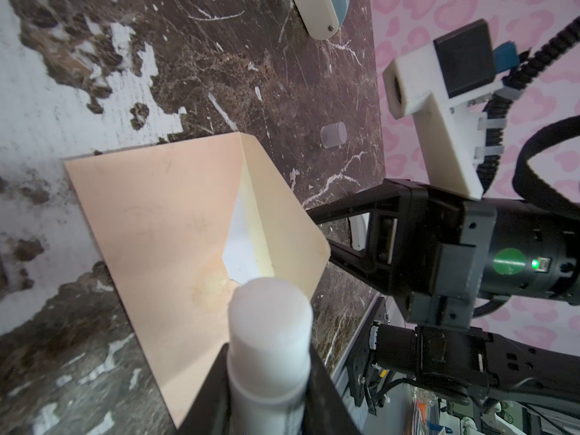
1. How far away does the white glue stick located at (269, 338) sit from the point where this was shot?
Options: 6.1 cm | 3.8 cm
6.1 cm
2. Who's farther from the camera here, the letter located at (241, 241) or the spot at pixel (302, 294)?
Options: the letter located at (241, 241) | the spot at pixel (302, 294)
the letter located at (241, 241)
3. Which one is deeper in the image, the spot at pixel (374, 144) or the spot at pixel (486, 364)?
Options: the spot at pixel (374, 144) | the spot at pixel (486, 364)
the spot at pixel (374, 144)
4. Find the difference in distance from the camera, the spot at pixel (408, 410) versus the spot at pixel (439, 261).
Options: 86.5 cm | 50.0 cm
50.0 cm
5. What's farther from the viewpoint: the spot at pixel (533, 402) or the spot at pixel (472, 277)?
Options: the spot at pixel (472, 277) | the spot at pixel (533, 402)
the spot at pixel (533, 402)
